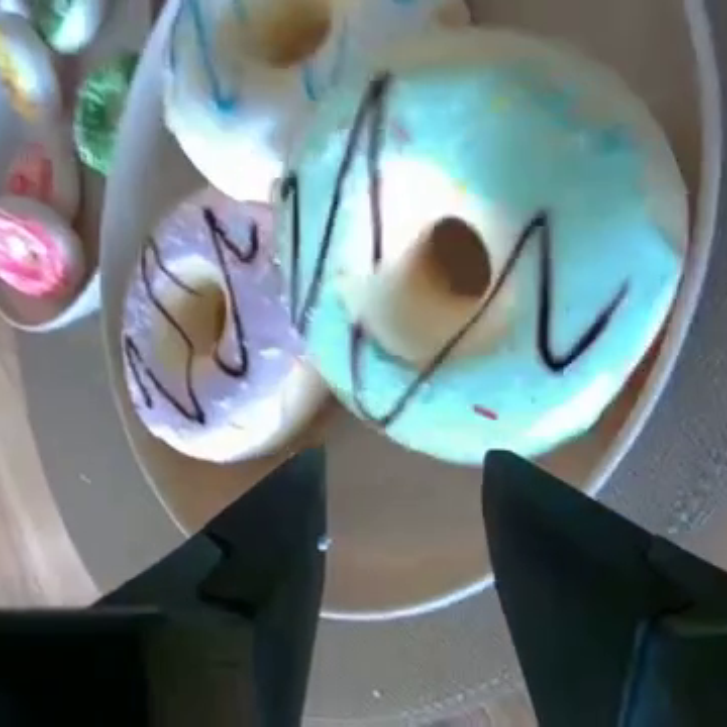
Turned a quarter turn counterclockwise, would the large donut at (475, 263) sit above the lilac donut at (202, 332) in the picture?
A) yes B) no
A) yes
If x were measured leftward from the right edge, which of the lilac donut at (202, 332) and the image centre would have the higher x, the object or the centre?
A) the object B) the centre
A) the object
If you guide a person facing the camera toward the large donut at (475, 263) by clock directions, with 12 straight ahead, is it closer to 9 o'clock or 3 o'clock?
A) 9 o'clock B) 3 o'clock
A) 9 o'clock
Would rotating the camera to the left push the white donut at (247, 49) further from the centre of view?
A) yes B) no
B) no
